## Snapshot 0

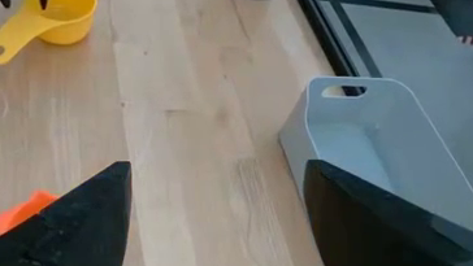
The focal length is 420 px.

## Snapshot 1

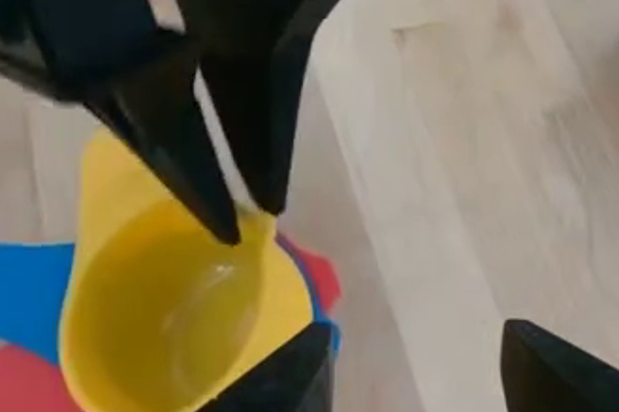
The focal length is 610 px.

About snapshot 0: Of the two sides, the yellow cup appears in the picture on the left.
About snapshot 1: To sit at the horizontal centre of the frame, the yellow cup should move right.
